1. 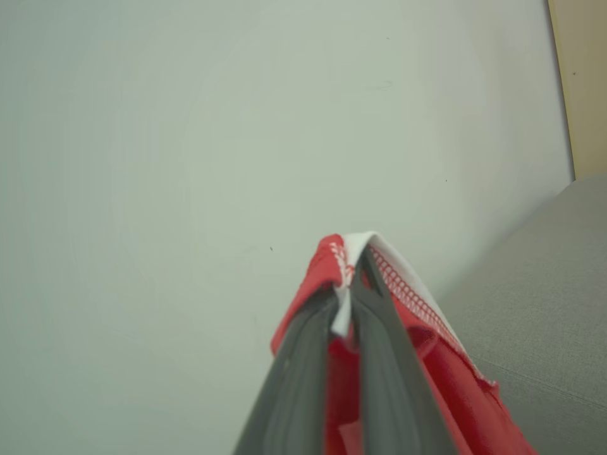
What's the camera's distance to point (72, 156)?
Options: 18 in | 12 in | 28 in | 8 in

18 in

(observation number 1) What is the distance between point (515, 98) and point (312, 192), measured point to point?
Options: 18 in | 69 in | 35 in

35 in

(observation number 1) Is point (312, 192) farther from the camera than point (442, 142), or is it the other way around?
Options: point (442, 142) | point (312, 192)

point (442, 142)

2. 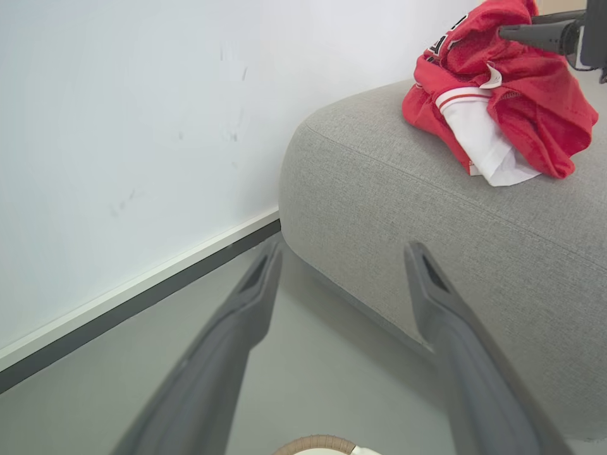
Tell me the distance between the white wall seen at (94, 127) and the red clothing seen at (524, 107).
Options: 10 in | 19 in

19 in

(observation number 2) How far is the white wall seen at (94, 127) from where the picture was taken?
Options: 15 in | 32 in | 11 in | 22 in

15 in

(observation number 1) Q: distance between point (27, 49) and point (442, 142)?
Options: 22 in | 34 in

34 in

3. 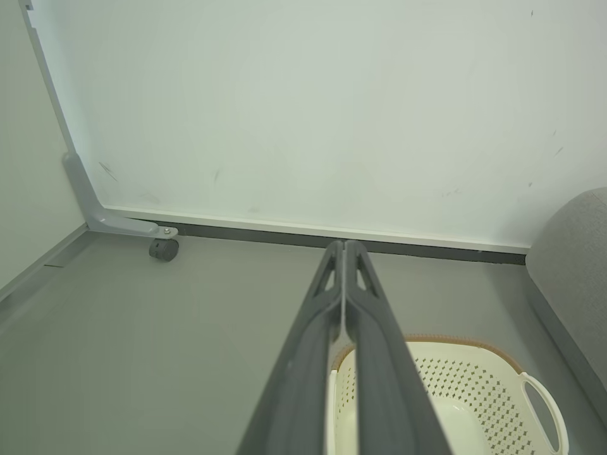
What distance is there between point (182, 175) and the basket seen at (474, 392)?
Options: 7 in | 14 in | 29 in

29 in

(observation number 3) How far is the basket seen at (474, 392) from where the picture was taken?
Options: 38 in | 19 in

19 in

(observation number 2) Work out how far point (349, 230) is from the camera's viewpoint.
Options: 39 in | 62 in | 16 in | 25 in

16 in

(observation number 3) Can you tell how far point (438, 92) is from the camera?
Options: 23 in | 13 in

23 in

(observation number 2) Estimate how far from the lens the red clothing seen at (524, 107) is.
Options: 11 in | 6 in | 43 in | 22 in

11 in

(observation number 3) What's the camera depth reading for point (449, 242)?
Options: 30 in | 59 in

30 in

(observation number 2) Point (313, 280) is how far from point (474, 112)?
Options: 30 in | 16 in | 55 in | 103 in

16 in

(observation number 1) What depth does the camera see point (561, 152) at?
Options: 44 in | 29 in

44 in

